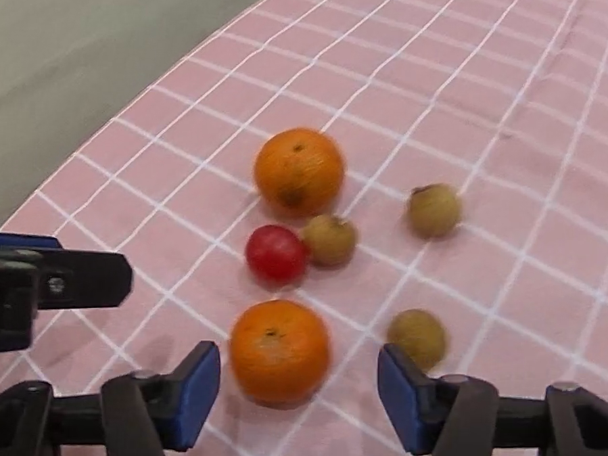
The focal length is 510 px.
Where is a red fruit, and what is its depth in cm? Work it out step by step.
Location: (275, 252)
Edges: (245, 247), (306, 262)
Apparent size = sqrt((306 - 245)^2 + (262 - 247)^2) = 63 px
Physical size ≈ 3.0 cm
Depth = focal length * physical size / apparent size = 510 * 3.0 / 63 = 24.3 cm
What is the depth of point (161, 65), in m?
0.396
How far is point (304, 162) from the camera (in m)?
0.244
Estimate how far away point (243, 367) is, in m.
0.193
